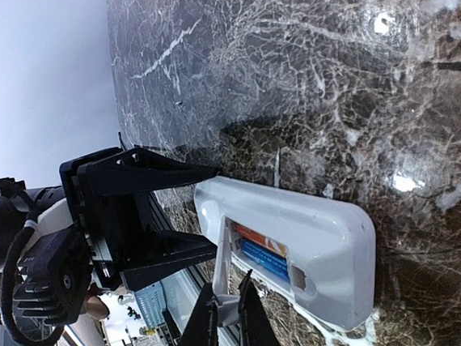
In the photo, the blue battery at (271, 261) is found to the right of the gripper.
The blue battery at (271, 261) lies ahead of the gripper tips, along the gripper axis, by 2.0 centimeters.
